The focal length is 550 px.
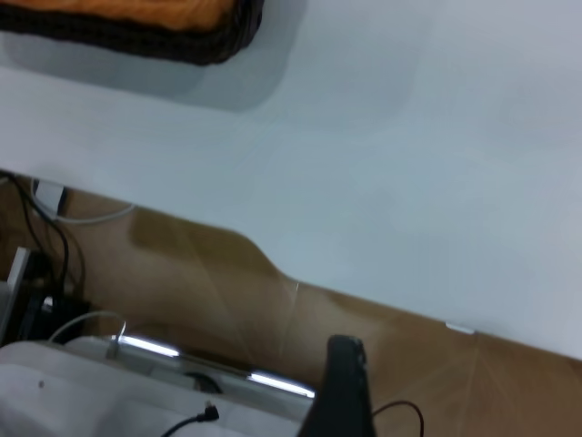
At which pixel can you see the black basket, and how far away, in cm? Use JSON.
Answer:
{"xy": [182, 41], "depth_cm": 41.4}

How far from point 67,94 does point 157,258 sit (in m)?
0.725

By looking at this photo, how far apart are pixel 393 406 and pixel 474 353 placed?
41.89 inches

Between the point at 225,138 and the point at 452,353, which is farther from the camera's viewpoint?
the point at 452,353

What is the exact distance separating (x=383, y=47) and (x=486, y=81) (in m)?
0.083

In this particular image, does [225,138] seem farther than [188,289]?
No

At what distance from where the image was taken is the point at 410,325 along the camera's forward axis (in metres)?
1.094

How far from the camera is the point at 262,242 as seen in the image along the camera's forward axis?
0.442 meters

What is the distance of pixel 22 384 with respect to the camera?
59.5cm

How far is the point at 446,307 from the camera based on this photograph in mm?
419

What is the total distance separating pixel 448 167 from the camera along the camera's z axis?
0.428 metres

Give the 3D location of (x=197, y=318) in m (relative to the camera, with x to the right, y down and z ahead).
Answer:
(-0.183, 0.197, 1.148)

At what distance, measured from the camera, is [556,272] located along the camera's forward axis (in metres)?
0.410

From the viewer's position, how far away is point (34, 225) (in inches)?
47.48

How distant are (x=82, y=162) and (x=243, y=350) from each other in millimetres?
737

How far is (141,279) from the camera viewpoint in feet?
3.840

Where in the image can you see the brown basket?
(136,11)

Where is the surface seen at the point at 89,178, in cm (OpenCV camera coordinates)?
(-16.4, -3.7, 46.5)

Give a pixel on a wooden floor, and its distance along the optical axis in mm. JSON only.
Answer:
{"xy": [409, 365], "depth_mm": 1089}
